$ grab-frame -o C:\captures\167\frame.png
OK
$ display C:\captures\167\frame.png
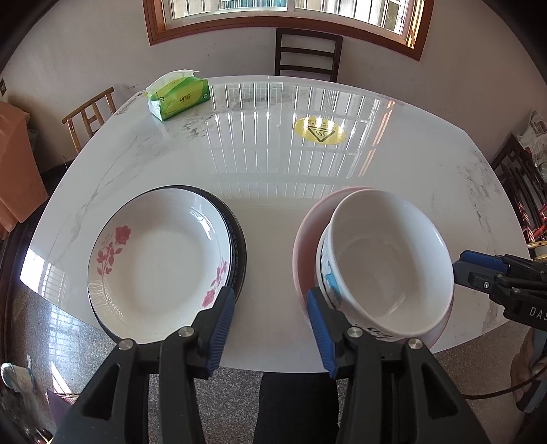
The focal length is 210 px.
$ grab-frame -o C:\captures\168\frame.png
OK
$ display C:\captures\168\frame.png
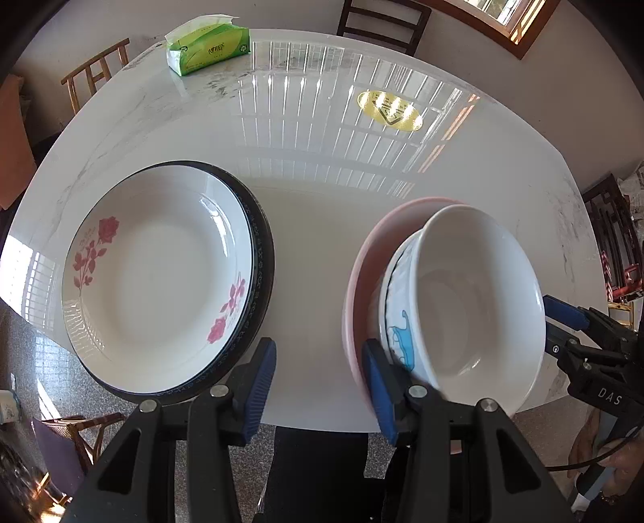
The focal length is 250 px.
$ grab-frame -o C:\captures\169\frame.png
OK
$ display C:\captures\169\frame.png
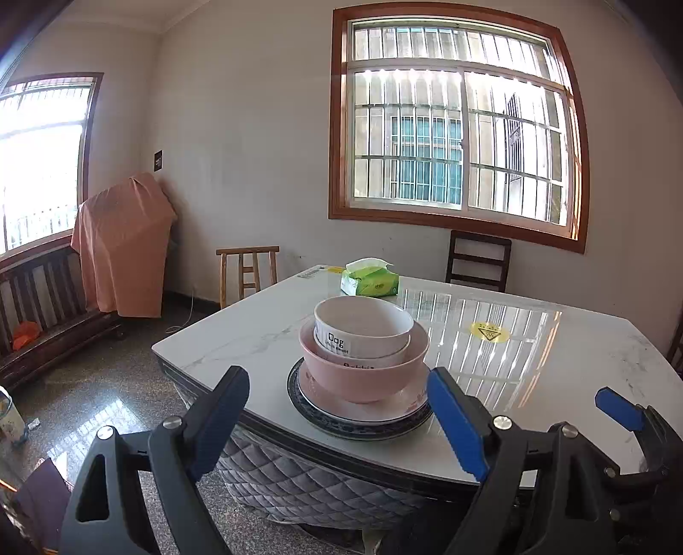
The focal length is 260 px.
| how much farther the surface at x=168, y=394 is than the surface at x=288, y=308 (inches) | 21 |
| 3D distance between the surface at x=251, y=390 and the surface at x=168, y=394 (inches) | 48 |
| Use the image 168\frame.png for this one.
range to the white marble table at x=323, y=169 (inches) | 9 |
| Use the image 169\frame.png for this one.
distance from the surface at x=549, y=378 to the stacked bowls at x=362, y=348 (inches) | 15 |
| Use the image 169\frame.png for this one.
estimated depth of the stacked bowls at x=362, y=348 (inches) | 10 |
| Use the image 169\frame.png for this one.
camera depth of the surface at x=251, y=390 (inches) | 13 |
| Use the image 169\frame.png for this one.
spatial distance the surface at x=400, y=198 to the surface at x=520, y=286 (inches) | 35 |
